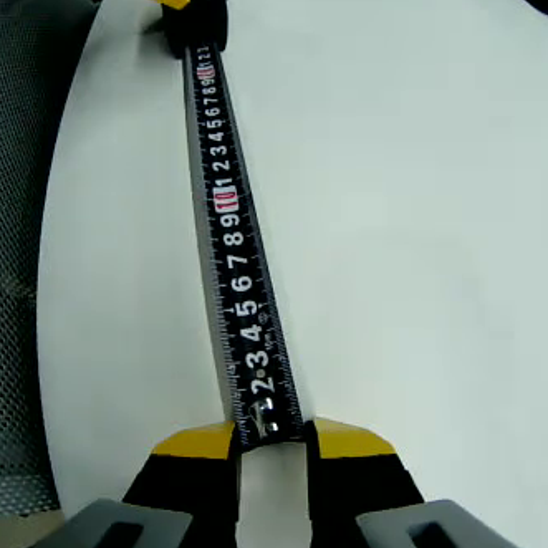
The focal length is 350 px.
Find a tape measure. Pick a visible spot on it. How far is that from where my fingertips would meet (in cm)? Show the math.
Where the fingertips would meet: at (273, 418), depth ≈ 12.5 cm
Tape measure: at (240, 298), depth ≈ 13.8 cm
Ahead = object depth - fingertip depth = 13.8 - 12.5 = 1.3 cm
Right of the fingertips ≈ -1.3 cm
Down from the fingertips ≈ -4.6 cm
Straight-line distance = sqrt(ahead^2 + right^2 + down^2) = sqrt(1.3^2 + (-1.3)^2 + (-4.6)^2) = 5.0 cm
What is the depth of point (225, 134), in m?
0.17
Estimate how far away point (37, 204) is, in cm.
19.0
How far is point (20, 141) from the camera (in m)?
0.18
